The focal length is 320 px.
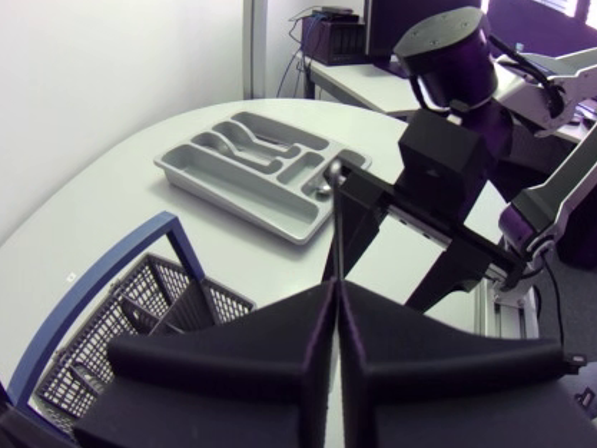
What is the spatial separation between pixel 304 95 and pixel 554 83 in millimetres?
1493

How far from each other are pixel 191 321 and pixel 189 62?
36.53 inches

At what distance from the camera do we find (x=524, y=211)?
0.333 m

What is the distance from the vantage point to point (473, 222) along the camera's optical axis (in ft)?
1.829

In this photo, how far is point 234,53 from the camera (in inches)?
45.83

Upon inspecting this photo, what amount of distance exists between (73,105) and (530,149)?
8.359 feet

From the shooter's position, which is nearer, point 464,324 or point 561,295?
point 464,324

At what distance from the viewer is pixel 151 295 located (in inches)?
14.17

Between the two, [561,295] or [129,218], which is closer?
[129,218]

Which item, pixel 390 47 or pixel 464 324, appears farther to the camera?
pixel 390 47

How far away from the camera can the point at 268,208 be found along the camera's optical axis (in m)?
0.579

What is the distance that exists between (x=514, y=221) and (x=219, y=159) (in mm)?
516

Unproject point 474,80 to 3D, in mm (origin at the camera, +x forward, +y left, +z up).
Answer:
(170, -111, 91)

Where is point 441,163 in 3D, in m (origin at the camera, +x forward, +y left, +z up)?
(0.155, -0.074, 0.031)

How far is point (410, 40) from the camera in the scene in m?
0.185

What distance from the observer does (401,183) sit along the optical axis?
0.206 meters

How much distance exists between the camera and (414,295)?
0.191 metres

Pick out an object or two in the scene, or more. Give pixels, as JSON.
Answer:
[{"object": "metal utensil", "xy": [337, 244]}, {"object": "cutlery basket", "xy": [126, 328]}]
